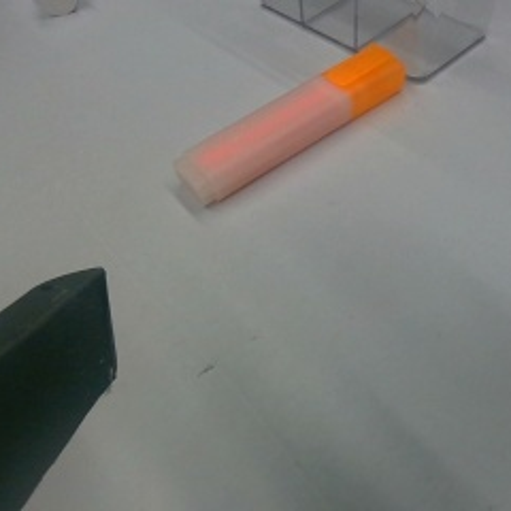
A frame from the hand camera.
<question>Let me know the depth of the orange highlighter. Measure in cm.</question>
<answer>Around 19.0 centimeters.</answer>
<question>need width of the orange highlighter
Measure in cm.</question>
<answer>Around 2.5 centimeters.</answer>
